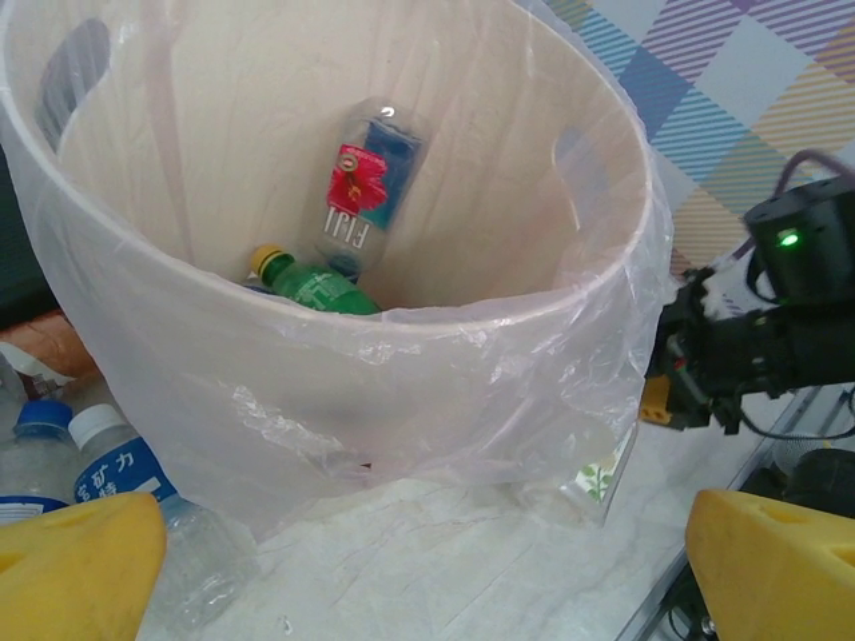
If the red-flower labelled bottle @ (384,140) were mistakenly moved to exactly where the blue cap @ (40,413) is, would it shift to the left or right?
Left
If this image loads line by line from the top down, which of the white cap @ (96,419) or the green bottle @ (318,287) appears on screen first?
The green bottle
To find the white cap @ (96,419) in a copy of this photo flipped top-to-bottom, should you look on the left or right?
Left
Should I tell a person facing the camera to turn to their left from the green bottle @ (318,287) to find the blue cap @ (40,413)?
No
